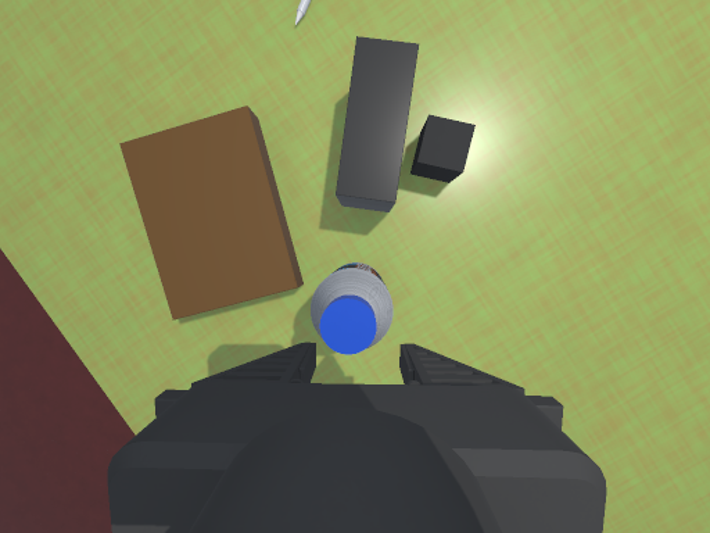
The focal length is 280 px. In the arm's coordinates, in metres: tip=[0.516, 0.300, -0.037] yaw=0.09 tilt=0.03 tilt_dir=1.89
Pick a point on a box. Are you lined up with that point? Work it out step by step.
Box: pixel (212, 213)
Going straight down, the gripper lands at: (358, 341)
Error right in the image ≈ -0.130 m
Error up in the image ≈ 0.079 m
Image right, in the arm's axes = (cos(yaw), sin(yaw)) = (cos(0.09), sin(0.09)) = (0.996, 0.090)
Image up, in the arm's axes = (-sin(yaw), cos(yaw)) = (-0.090, 0.996)
Move = error right * image right + error up * image up = -0.130 * (0.996, 0.090) + 0.079 * (-0.090, 0.996) = (-0.137, 0.067) m
New position = tip + move = (0.516, 0.300) + (-0.137, 0.067) = (0.379, 0.367) m
Length of the move = sqrt((-0.137)^2 + 0.067^2) = 0.153 m
Lined up (within 0.02 m)? 0.153 >= 0.02, so no
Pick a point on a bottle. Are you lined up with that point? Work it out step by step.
Bottle: pixel (350, 312)
Going straight down, the gripper lands at: (358, 341)
Error right in the image ≈ -0.005 m
Error up in the image ≈ 0.015 m
Image right, in the arm's axes = (cos(yaw), sin(yaw)) = (cos(0.09), sin(0.09)) = (0.996, 0.090)
Image up, in the arm's axes = (-sin(yaw), cos(yaw)) = (-0.090, 0.996)
Move = error right * image right + error up * image up = -0.005 * (0.996, 0.090) + 0.015 * (-0.090, 0.996) = (-0.006, 0.014) m
New position = tip + move = (0.516, 0.300) + (-0.006, 0.014) = (0.510, 0.314) m
Length of the move = sqrt((-0.006)^2 + 0.014^2) = 0.015 m
Lined up (within 0.02 m)? 0.015 < 0.02, so yes
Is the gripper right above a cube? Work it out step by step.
Cube: pixel (443, 149)
Going straight down, the gripper lands at: (358, 341)
Error right in the image ≈ 0.065 m
Error up in the image ≈ 0.129 m
Image right, in the arm's axes = (cos(yaw), sin(yaw)) = (cos(0.09), sin(0.09)) = (0.996, 0.090)
Image up, in the arm's axes = (-sin(yaw), cos(yaw)) = (-0.090, 0.996)
Move = error right * image right + error up * image up = 0.065 * (0.996, 0.090) + 0.129 * (-0.090, 0.996) = (0.053, 0.134) m
New position = tip + move = (0.516, 0.300) + (0.053, 0.134) = (0.569, 0.434) m
Length of the move = sqrt(0.053^2 + 0.134^2) = 0.144 m
Lined up (within 0.02 m)? 0.144 >= 0.02, so no
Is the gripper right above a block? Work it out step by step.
Block: pixel (376, 122)
Going straight down, the gripper lands at: (358, 341)
Error right in the image ≈ 0.011 m
Error up in the image ≈ 0.141 m
Image right, in the arm's axes = (cos(yaw), sin(yaw)) = (cos(0.09), sin(0.09)) = (0.996, 0.090)
Image up, in the arm's axes = (-sin(yaw), cos(yaw)) = (-0.090, 0.996)
Move = error right * image right + error up * image up = 0.011 * (0.996, 0.090) + 0.141 * (-0.090, 0.996) = (-0.002, 0.141) m
New position = tip + move = (0.516, 0.300) + (-0.002, 0.141) = (0.514, 0.441) m
Length of the move = sqrt((-0.002)^2 + 0.141^2) = 0.141 m
Lined up (within 0.02 m)? 0.141 >= 0.02, so no
